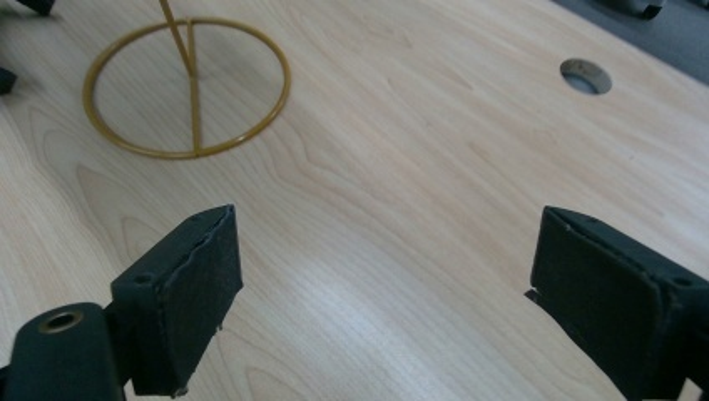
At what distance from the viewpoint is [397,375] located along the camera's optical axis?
20.3cm

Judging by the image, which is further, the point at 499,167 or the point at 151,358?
the point at 499,167

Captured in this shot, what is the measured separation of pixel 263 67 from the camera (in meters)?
0.31

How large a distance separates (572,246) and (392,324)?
0.15 m

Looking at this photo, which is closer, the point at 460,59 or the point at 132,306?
the point at 132,306

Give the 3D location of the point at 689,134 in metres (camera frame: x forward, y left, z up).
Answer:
(0.318, -0.296, 0.058)

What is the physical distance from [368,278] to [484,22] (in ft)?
0.98

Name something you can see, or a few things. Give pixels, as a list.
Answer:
- base ring [188, 89]

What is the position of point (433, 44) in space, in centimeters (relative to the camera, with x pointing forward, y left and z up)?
(34.7, -7.7, 14.9)

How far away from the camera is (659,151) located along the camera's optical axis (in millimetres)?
305

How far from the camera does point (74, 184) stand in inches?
9.61

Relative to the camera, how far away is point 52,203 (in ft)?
0.77

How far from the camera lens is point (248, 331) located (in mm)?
208

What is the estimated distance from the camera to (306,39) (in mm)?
336

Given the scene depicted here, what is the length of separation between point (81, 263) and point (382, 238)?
186 millimetres

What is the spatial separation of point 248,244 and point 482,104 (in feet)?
0.74

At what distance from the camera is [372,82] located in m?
0.32

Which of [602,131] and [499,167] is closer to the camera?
[499,167]
